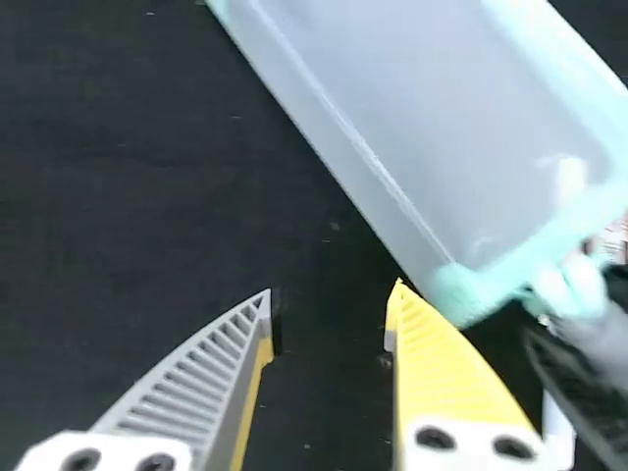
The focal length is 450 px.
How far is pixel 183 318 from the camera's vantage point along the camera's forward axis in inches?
7.15

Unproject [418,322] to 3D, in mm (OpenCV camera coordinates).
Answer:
(29, 24, 114)

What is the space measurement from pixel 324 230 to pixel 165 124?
83 millimetres

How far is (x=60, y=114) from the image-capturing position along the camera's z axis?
0.187 m

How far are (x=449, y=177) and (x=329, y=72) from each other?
0.075 metres

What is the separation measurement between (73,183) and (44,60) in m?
0.055

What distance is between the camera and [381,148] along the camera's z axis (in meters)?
0.207

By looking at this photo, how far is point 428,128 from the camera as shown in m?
0.211

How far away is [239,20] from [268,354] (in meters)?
0.143

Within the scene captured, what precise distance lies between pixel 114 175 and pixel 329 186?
0.300 ft

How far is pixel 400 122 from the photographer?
210mm

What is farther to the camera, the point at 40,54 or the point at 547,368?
the point at 40,54

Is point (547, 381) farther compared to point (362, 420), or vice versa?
point (362, 420)

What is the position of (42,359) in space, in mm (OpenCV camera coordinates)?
(-100, 50, 171)

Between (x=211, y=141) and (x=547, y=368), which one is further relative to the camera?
(x=211, y=141)

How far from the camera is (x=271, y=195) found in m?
0.196

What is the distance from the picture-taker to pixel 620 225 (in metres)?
0.212

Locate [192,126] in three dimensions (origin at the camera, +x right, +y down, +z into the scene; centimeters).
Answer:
(-4.8, -4.5, 19.5)

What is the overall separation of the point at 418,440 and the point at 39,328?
0.509 ft

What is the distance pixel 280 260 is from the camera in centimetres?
19.2

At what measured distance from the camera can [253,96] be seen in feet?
0.661
